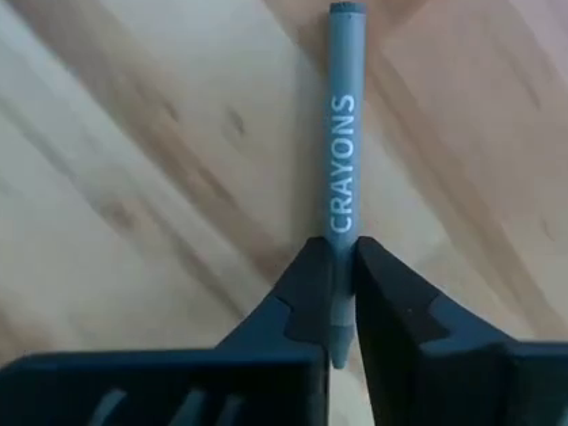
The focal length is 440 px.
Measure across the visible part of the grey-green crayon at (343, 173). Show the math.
Real span ≈ 8.9 cm
Edges: (340, 368), (347, 3)
Span in pixels = sqrt((347 - 340)^2 + (368 - 3)^2) = 365 px
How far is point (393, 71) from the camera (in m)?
0.103
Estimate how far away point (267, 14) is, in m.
0.100
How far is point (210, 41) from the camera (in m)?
0.101
